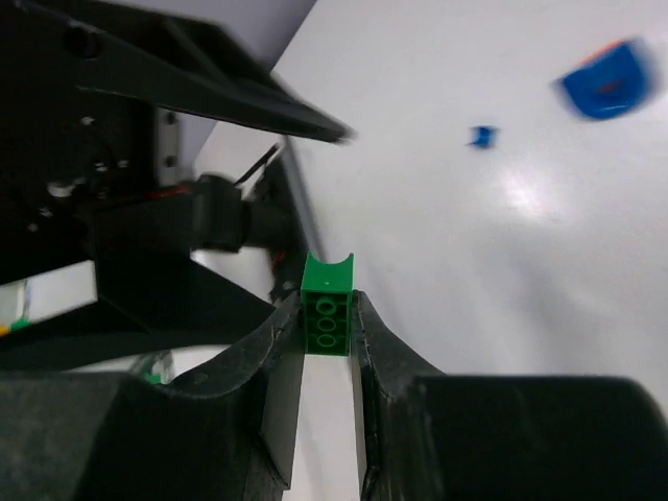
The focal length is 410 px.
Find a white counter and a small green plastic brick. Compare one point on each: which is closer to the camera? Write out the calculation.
White counter: at (501, 261), depth ≈ 32.1 cm
Small green plastic brick: at (327, 292), depth ≈ 12.6 cm
Comparison: 12.6 < 32.1
Closer to the camera: small green plastic brick
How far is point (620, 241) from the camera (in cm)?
26.1
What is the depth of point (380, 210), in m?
0.43
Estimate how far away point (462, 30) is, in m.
0.37
